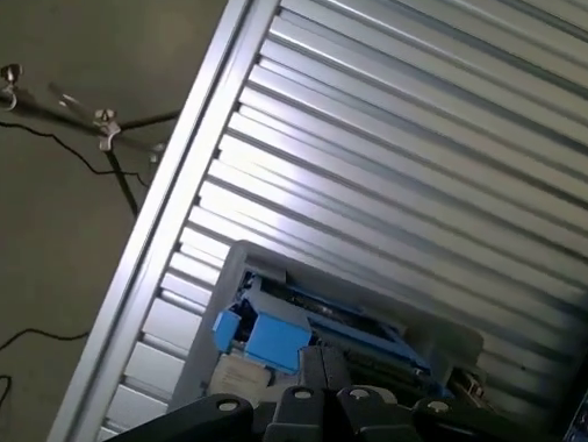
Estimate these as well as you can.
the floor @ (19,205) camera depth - 123 cm.
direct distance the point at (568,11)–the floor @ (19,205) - 131 cm.
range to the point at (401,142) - 37 cm.
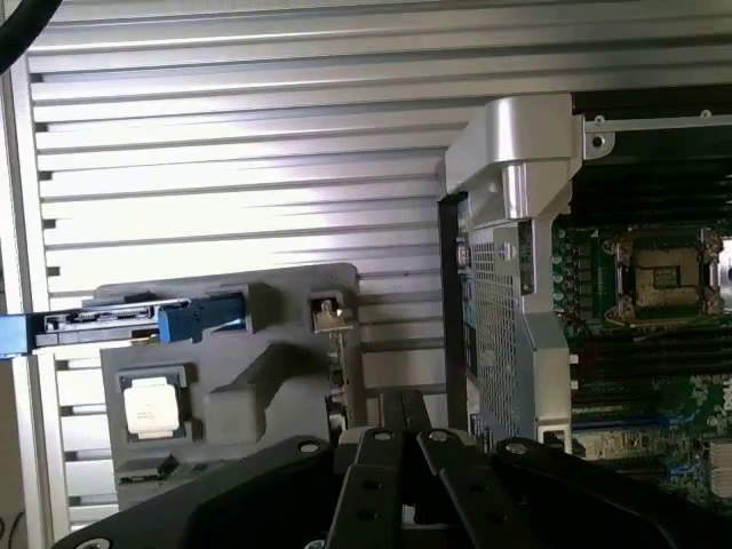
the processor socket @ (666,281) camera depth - 36 cm.
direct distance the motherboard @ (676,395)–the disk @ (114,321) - 41 cm.
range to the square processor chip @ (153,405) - 36 cm.
